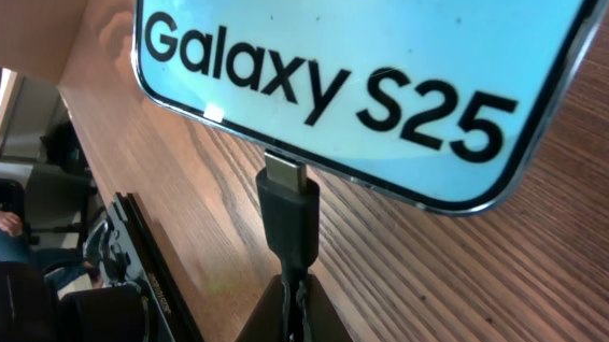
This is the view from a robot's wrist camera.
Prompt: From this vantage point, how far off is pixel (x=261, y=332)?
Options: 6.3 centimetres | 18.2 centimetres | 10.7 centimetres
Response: 6.3 centimetres

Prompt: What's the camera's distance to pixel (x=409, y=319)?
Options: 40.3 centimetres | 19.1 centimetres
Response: 19.1 centimetres

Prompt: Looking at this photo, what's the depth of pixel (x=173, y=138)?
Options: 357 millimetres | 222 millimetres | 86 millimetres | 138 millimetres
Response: 357 millimetres

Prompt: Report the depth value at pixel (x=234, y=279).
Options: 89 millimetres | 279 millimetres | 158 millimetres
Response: 279 millimetres

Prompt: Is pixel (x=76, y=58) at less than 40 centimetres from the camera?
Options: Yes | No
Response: No

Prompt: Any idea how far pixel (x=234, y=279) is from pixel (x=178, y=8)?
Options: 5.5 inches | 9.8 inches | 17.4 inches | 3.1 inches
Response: 9.8 inches

